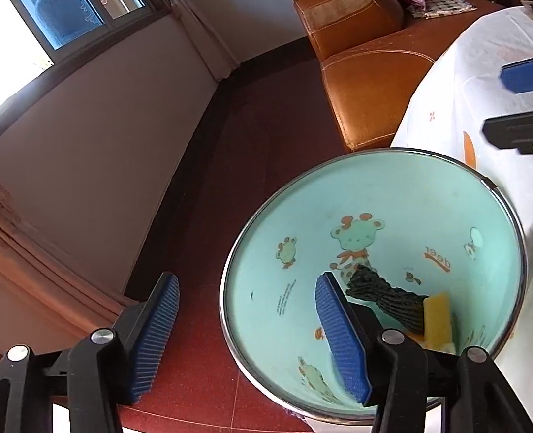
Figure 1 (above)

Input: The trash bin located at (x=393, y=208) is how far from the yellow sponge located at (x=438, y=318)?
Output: 5.3 inches
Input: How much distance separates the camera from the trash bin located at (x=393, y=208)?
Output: 11.4 inches
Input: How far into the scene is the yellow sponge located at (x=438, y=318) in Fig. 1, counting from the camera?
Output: 11.1 inches
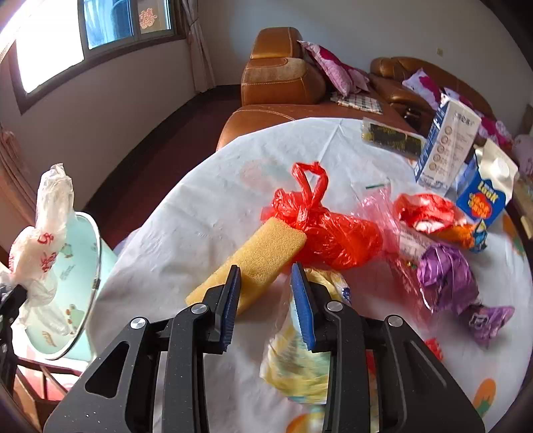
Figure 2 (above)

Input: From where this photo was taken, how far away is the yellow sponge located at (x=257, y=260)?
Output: 4.9 inches
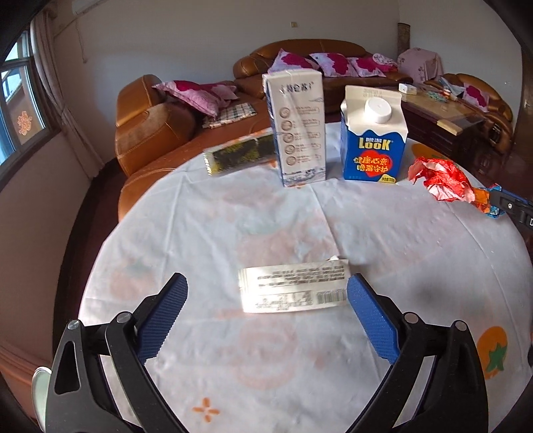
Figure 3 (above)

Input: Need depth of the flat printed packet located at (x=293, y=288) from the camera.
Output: 5.6 inches
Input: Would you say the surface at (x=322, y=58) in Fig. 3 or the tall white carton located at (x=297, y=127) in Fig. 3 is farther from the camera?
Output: The surface at (x=322, y=58) in Fig. 3
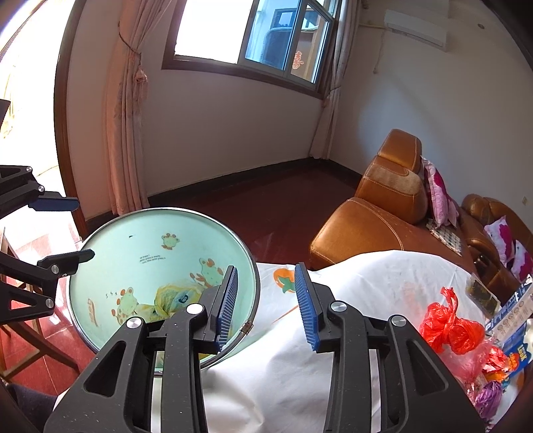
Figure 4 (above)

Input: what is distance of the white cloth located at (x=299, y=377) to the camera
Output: 4.4 inches
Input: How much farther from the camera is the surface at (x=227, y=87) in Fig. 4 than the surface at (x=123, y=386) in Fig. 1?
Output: 41.7 inches
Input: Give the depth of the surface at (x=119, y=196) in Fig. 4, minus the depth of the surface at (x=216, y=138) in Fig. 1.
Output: -45.4 inches
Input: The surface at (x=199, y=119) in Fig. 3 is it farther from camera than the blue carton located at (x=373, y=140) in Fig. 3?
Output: Yes
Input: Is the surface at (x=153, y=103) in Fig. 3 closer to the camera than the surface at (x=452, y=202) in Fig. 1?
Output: No
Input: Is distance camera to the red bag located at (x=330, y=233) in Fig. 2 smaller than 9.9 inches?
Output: Yes
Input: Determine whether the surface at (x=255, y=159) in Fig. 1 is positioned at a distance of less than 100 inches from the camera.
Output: Yes
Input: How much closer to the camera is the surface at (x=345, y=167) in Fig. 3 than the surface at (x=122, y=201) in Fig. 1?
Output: 38.0 inches
